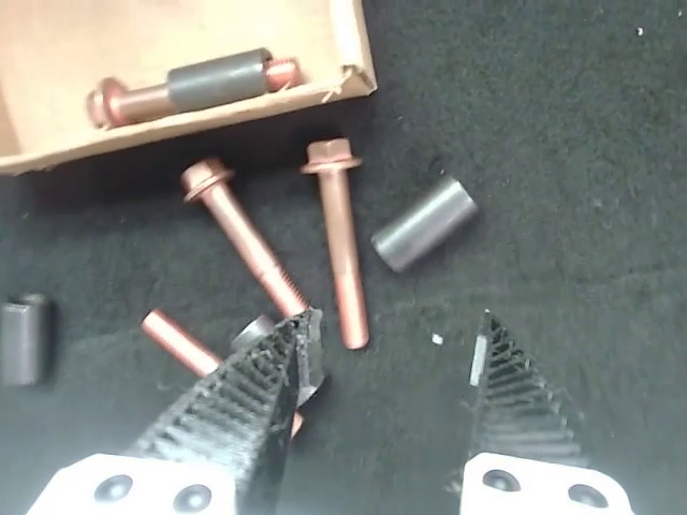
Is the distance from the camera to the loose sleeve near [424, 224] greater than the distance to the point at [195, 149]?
No.
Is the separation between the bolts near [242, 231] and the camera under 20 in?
Yes.
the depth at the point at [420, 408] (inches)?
Its depth is about 7.5 in.
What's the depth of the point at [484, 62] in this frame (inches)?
It's about 6.4 in away.
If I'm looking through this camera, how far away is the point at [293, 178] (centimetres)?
Estimated at 18.4 cm.
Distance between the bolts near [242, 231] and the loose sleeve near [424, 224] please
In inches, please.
approx 2.5 in
